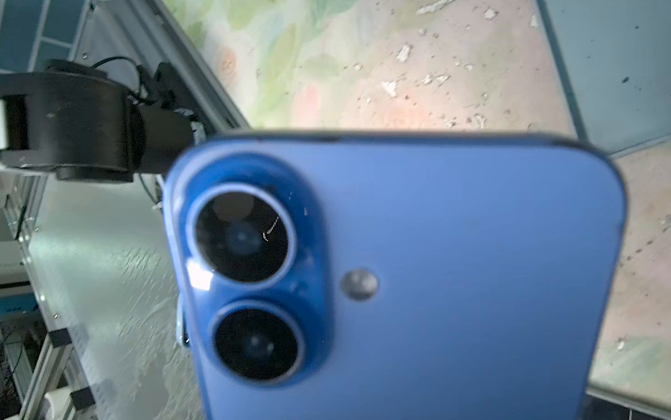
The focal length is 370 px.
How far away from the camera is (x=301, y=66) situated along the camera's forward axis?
340 millimetres

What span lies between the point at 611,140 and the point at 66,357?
83.1 centimetres

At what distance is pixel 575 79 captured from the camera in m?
0.205

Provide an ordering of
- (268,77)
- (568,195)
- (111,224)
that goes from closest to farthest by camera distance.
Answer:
1. (568,195)
2. (268,77)
3. (111,224)

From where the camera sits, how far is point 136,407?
550 millimetres

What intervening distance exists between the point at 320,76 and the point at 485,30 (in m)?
0.140

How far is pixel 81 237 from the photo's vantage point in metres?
0.636

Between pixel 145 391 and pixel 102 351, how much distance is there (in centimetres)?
12.6

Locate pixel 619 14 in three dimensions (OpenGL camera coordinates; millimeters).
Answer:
(157, 101, -192)

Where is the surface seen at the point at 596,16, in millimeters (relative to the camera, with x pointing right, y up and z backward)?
(148, 103, -198)

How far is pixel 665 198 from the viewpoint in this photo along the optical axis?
178 millimetres

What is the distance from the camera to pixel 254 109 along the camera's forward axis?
1.245 ft

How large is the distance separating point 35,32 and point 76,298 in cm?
36.8

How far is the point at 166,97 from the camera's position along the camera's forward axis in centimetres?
44.9

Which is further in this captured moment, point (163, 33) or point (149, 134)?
point (163, 33)

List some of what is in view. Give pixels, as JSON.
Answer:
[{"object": "blue phone", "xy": [417, 340]}]

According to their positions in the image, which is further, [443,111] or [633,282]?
[443,111]

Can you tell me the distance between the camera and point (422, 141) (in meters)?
0.053
